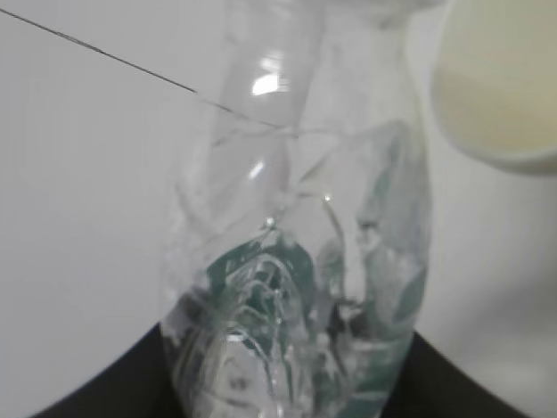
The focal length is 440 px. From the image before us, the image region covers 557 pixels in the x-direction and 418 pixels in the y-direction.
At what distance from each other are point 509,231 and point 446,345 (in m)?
0.06

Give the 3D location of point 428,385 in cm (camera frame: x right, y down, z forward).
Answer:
(2.6, 3.1, 7.8)

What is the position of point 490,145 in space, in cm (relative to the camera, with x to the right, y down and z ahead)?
(10.9, -3.3, 22.6)

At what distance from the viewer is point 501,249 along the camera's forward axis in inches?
7.82

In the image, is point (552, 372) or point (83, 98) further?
point (83, 98)

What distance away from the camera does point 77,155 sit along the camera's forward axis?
0.42m

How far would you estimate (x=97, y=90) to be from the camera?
443mm

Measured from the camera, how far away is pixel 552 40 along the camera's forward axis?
214 mm

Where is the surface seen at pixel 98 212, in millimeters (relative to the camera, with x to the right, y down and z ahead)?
(-168, 3, 412)

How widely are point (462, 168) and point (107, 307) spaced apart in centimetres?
31.6

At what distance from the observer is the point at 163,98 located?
45.0 centimetres

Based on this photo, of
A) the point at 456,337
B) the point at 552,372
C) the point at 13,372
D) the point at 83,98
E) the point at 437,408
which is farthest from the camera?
the point at 83,98

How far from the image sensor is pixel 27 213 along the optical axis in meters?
0.40

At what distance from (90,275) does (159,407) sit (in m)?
0.35

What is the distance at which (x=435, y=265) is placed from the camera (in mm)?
234

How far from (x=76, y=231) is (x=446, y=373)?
38.5 cm

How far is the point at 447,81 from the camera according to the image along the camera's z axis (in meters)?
0.28

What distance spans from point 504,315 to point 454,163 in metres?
0.09

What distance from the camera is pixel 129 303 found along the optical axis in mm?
400

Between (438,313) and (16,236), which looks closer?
(438,313)

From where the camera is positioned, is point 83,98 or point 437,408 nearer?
point 437,408

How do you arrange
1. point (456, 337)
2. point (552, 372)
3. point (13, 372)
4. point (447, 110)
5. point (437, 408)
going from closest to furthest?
point (437, 408), point (552, 372), point (456, 337), point (447, 110), point (13, 372)

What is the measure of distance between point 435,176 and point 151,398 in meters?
0.22
